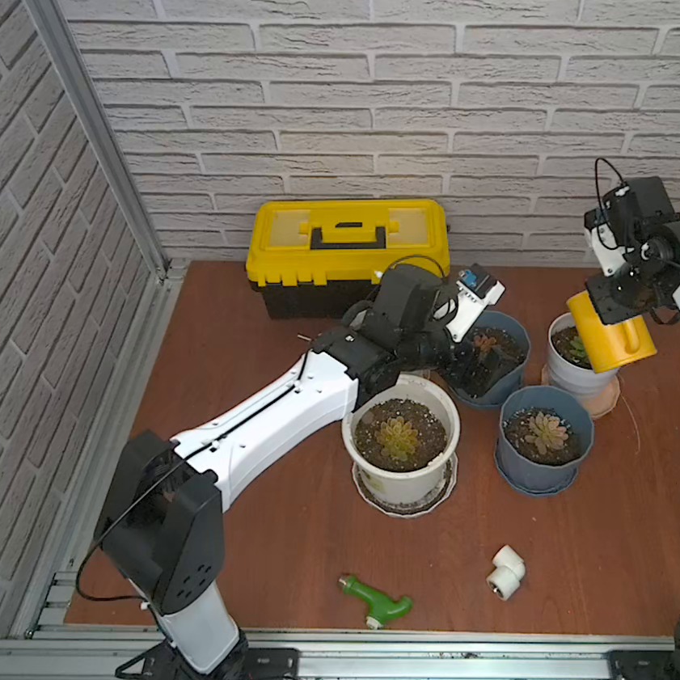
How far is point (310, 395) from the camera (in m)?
0.552
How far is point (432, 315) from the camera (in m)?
0.660
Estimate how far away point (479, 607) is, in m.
0.816
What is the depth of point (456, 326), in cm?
71.2
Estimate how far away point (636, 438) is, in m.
0.987
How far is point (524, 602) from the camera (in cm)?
82.2
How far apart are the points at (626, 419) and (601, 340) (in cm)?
24.5
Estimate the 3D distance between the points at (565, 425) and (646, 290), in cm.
34.2
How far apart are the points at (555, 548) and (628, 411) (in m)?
0.287
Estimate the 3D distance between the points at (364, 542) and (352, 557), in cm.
3.0
